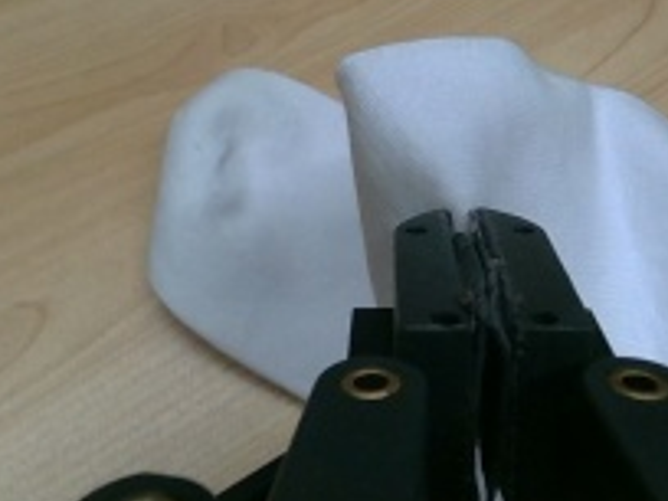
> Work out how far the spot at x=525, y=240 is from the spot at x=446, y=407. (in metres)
About 0.026 m
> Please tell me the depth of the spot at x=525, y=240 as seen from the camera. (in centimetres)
About 9.0 cm
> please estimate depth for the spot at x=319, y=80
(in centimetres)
About 22.9 cm
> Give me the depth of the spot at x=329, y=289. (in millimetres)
About 192 mm
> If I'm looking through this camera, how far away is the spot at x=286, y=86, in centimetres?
About 21.4 cm
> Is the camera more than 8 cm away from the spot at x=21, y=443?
Yes
